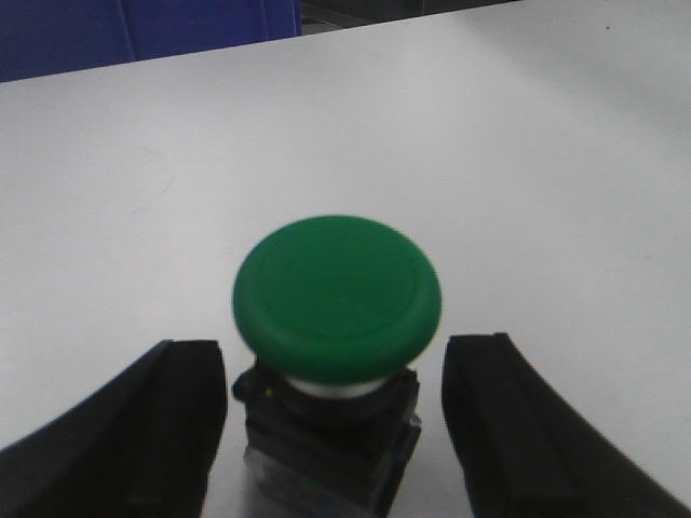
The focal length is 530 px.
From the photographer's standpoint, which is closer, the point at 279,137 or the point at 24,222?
the point at 24,222

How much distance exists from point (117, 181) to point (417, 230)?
0.458 ft

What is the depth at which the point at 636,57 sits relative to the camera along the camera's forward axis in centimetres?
34.5

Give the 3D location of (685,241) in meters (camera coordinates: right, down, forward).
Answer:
(0.139, 0.002, 0.212)

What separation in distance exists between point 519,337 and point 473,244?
4.7 cm

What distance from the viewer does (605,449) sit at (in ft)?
0.244

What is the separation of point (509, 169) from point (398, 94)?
90 mm

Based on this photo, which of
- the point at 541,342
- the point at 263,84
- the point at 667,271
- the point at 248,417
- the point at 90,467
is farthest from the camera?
the point at 263,84

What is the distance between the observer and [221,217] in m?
0.228

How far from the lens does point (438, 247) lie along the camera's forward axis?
0.212 meters

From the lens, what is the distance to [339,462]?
0.348 ft

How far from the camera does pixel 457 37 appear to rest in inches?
14.74

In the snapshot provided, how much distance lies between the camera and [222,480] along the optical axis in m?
0.144

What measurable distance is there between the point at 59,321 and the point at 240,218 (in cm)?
7.8

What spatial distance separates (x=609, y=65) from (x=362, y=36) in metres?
0.162

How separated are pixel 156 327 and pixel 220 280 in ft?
0.096

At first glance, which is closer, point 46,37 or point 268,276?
point 268,276

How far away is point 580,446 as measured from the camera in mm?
75

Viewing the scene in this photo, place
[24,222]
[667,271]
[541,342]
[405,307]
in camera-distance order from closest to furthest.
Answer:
1. [405,307]
2. [541,342]
3. [667,271]
4. [24,222]

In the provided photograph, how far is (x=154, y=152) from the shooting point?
0.873 feet

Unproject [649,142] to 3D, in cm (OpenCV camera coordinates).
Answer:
(15.9, -4.7, 26.9)

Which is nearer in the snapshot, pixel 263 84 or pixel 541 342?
pixel 541 342

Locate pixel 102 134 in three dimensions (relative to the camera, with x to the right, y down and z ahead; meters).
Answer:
(-0.120, -0.053, 0.279)
